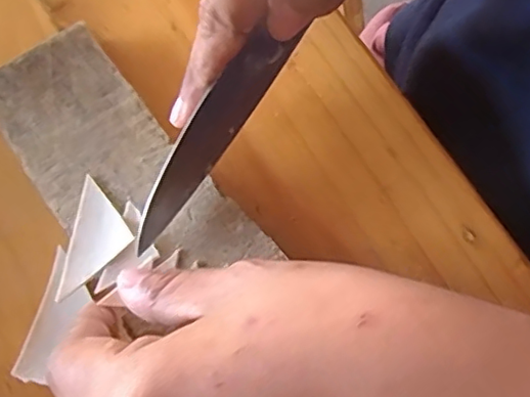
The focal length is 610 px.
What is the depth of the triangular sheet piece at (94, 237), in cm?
22.2
